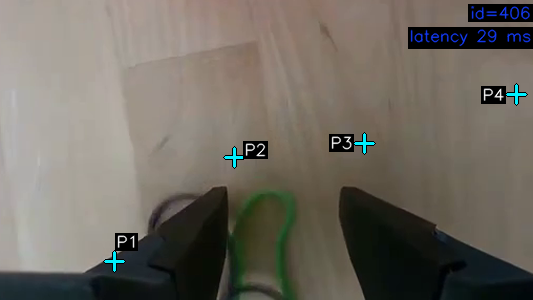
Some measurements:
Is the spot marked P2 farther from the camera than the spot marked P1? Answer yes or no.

Yes.

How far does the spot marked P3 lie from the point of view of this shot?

The spot marked P3 lies at roughly 0.11 m from the camera.

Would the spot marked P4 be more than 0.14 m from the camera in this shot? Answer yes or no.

No.

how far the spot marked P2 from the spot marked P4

The direct distance between the spot marked P2 and the spot marked P4 works out to 0.09 m.

